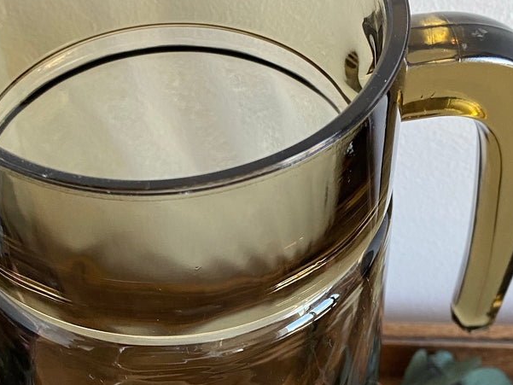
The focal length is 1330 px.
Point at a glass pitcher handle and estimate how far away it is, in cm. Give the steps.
Position in the image: (504, 139)
Endpoints: (469, 14), (489, 323)
Size in the image = √((489 - 469)² + (323 - 14)²) = 310 px
Physical size ≈ 7.4 cm
Distance = focal length × physical size / size in the image = 1330 × 7.4 / 310 = 31.7 cm
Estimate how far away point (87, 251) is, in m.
0.289
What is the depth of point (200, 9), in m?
0.362
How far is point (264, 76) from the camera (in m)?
0.364
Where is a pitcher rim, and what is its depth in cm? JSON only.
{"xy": [177, 183], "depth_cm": 26.8}
